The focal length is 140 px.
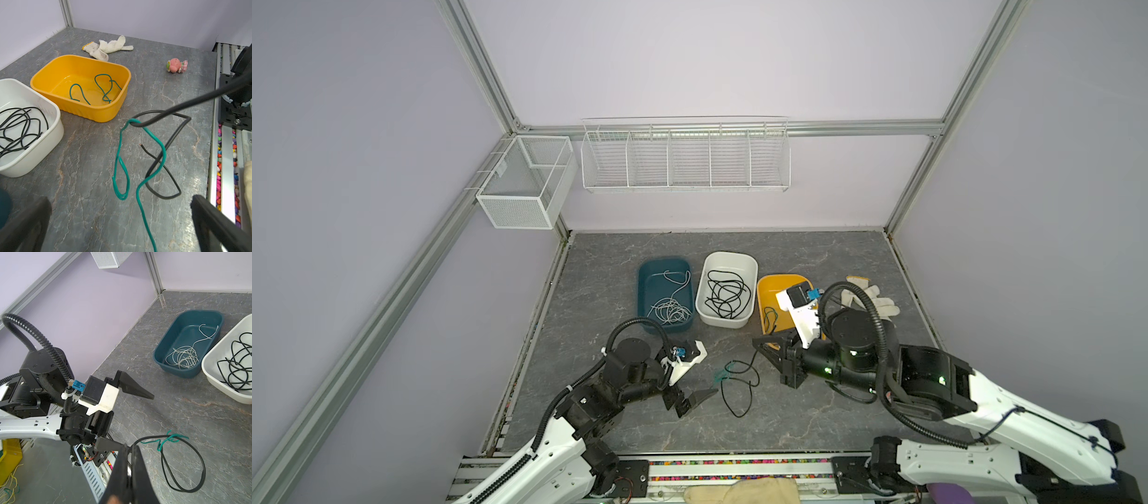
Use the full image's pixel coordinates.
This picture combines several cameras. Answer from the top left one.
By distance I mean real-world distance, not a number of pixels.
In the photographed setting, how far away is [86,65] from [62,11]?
1.676 ft

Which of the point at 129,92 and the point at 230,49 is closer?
the point at 129,92

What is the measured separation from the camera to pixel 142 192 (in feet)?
0.870

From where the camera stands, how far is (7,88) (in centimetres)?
36.1

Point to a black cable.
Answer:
[197,101]

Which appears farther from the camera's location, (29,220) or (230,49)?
(230,49)

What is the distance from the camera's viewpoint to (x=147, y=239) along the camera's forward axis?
0.227m

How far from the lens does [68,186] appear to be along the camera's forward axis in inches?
10.54

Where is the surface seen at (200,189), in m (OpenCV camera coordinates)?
(0.136, 0.109, 0.271)

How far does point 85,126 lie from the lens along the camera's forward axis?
34.8 cm

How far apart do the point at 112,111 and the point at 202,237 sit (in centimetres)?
26.7

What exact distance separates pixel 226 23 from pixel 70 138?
2.203 ft

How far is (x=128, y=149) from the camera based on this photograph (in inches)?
12.39

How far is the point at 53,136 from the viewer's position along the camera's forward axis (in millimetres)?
285

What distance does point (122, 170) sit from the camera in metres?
0.288

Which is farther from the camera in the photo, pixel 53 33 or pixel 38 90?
pixel 53 33

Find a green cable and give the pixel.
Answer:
(164, 155)

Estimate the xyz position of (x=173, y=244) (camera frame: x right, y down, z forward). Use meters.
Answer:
(0.072, 0.170, 0.225)

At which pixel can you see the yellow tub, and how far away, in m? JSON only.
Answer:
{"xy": [79, 59], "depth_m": 0.415}

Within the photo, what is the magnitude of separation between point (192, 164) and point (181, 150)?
0.034m
